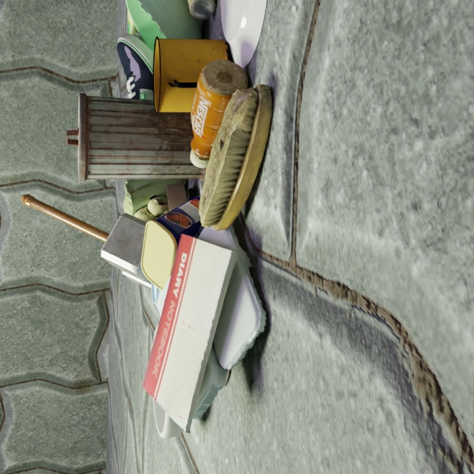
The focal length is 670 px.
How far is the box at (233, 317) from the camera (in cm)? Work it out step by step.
Edges: (154, 288), (231, 368)
True size ≈ 13.6 cm
Size in pixels = √((231 − 154)² + (368 − 288)²) = 111 px
Distance = focal length × true size ÷ size in pixels = 670 × 13.6 ÷ 111 = 82.1 cm
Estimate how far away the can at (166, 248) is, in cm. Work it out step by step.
Edges: (197, 196), (147, 279)
True size ≈ 13.6 cm
Size in pixels = √((197 − 147)² + (279 − 196)²) = 97 px
Distance = focal length × true size ÷ size in pixels = 670 × 13.6 ÷ 97 = 93.9 cm
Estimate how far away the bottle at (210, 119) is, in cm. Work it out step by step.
Edges: (242, 67), (192, 164)
True size ≈ 13.7 cm
Size in pixels = √((242 − 192)² + (164 − 67)²) = 109 px
Distance = focal length × true size ÷ size in pixels = 670 × 13.7 ÷ 109 = 84.2 cm
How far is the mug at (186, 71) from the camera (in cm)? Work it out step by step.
Edges: (153, 57), (229, 57)
True size ≈ 10.1 cm
Size in pixels = 229 − 153 = 76 px
Distance = focal length × true size ÷ size in pixels = 670 × 10.1 ÷ 76 = 89.0 cm
